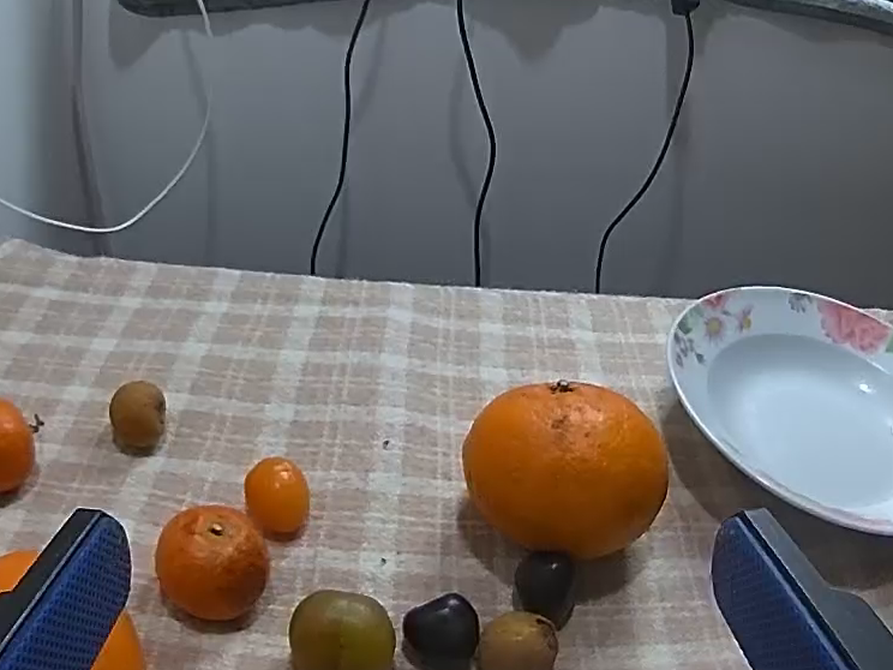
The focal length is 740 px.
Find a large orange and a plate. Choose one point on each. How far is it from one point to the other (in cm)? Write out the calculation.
Large orange: at (565, 465), depth ≈ 22.5 cm
Plate: at (805, 389), depth ≈ 34.2 cm
Gap across the image ≈ 15.2 cm
Depth gap = 34.2 − 22.5 = 11.7 cm
Straight-line distance = √(gap across the image² + depth gap²) = √(15.2² + 11.7²) = 19.2 cm
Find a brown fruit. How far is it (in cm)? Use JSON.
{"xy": [519, 644], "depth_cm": 20.1}
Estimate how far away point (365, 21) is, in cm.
50.3
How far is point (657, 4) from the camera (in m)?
0.49
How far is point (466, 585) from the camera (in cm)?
24.6
